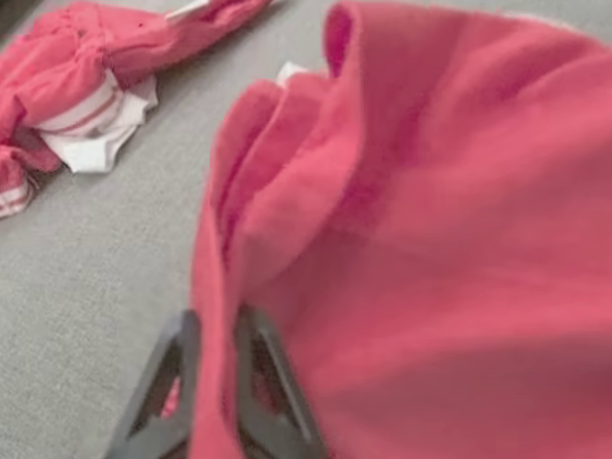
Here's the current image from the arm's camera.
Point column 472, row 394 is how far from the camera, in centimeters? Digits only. 12.9
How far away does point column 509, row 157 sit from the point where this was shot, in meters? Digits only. 0.134
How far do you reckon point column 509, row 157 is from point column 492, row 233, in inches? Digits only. 0.6
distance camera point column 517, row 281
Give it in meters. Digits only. 0.131
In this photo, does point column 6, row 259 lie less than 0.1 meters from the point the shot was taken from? No
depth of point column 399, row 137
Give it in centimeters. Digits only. 13.5
